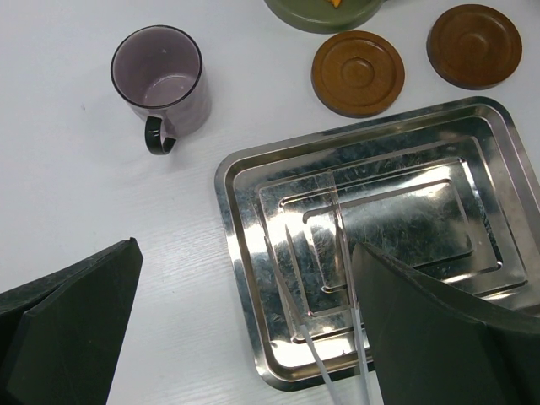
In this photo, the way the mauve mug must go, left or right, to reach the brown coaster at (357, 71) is right.
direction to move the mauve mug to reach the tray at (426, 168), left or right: right
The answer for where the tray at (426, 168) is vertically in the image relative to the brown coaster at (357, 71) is down.
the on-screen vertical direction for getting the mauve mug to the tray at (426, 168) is down
